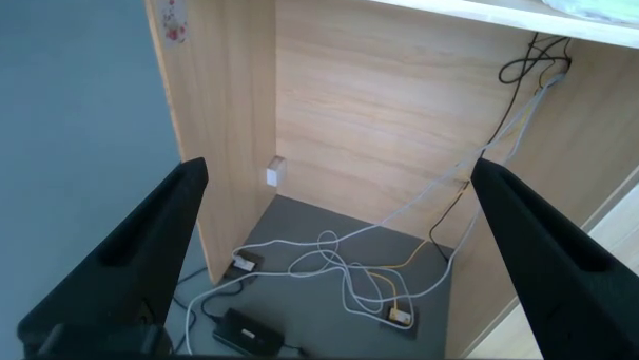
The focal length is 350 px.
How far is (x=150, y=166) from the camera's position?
1578 mm

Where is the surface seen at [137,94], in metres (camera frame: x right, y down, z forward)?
(-1.007, -0.475, 1.934)

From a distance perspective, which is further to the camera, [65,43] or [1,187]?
[65,43]

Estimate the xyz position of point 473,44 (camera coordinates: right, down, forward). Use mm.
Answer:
(389, -339, 879)

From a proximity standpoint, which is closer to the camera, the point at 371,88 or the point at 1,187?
the point at 371,88

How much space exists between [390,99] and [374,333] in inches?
28.35

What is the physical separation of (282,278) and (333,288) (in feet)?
0.595

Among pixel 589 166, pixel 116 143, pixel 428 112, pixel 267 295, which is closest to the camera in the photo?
pixel 589 166

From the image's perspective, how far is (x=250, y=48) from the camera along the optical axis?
90.7 cm

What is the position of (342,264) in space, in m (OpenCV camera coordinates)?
(0.083, 0.300, 1.248)

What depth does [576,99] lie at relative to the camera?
72.5cm

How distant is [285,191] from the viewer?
1440 mm

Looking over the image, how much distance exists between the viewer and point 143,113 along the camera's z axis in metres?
1.830

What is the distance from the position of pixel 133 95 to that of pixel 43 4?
1520 mm

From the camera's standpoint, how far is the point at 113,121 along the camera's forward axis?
5.830 feet

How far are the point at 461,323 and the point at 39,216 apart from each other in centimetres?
155.7

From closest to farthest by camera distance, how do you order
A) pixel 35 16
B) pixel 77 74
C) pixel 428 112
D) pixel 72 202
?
pixel 428 112, pixel 72 202, pixel 77 74, pixel 35 16

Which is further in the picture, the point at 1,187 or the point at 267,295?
the point at 1,187

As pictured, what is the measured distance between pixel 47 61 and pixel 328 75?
2033 millimetres

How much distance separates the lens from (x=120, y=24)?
244.9 cm

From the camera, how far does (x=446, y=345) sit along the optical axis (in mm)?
1075

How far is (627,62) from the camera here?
595mm

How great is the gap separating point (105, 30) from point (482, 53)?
8.270 ft
